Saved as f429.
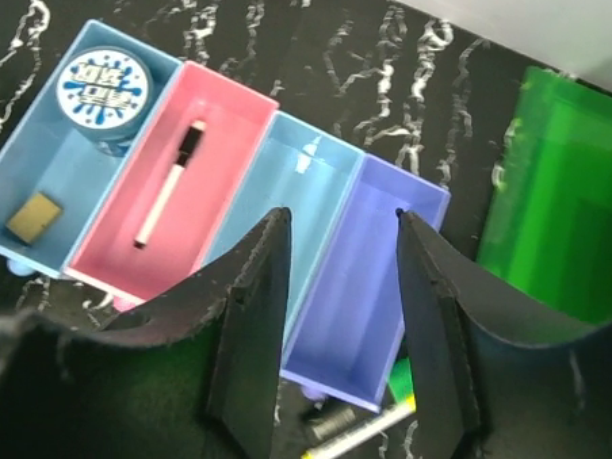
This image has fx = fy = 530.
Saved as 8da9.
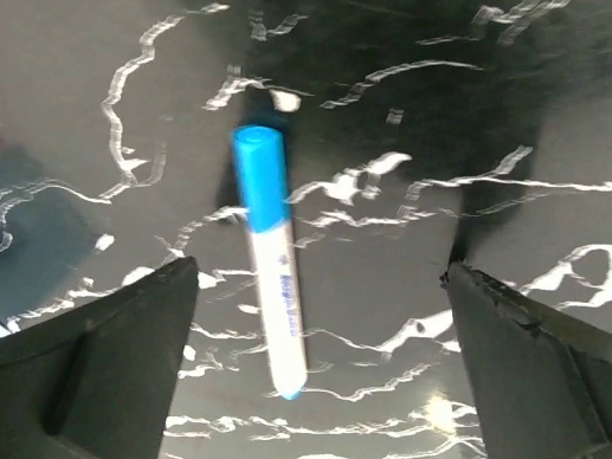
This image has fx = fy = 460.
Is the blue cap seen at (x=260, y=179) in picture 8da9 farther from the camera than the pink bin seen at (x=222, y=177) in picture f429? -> no
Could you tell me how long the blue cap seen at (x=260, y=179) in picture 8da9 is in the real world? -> about 33 millimetres
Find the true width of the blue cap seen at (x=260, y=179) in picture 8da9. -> about 14 millimetres
